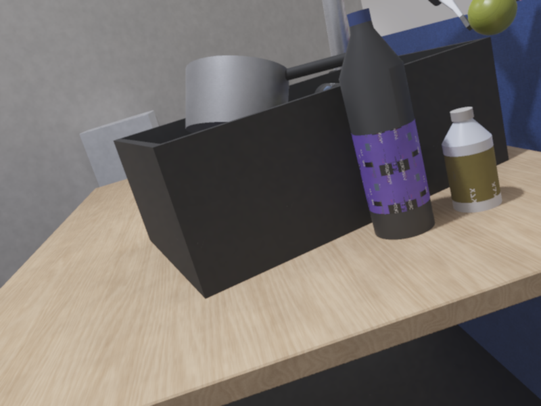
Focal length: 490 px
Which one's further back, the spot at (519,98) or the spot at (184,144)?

the spot at (519,98)

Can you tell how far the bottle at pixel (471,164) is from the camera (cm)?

69.0 cm

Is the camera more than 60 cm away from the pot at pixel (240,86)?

yep

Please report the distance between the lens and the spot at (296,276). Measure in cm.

67.3 cm

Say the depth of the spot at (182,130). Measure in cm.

102.8 cm

